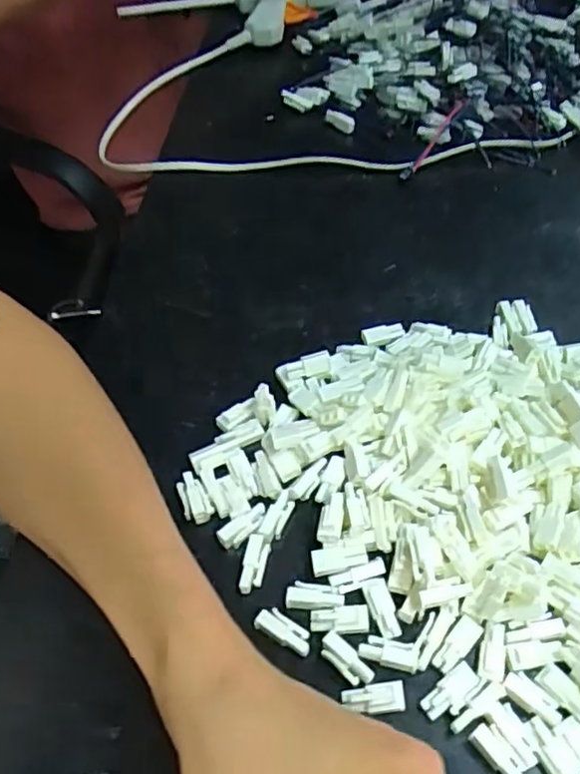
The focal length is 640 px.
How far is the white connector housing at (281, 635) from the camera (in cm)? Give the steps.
Edge pixels: (257, 614), (310, 648)
Real size ≈ 2.7 cm
Size in the image = √((310 - 257)² + (648 - 614)²) = 63 px
Distance from the camera = focal length · real size / size in the image = 640 · 2.7 / 63 = 27.4 cm
